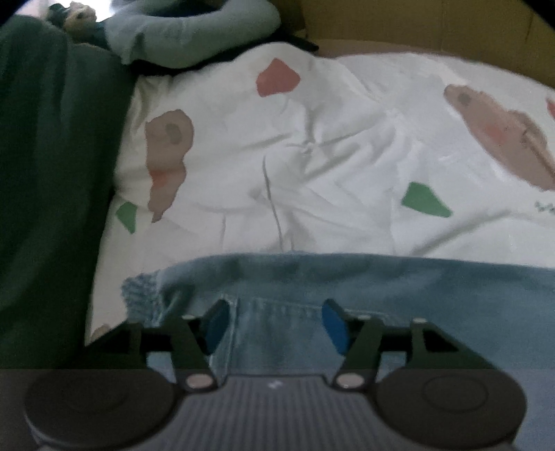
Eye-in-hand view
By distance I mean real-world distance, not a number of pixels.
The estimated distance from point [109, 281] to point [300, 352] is 22 cm.
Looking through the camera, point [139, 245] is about 26 cm away.
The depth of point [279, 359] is 18 cm.
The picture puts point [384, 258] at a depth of 19 cm.
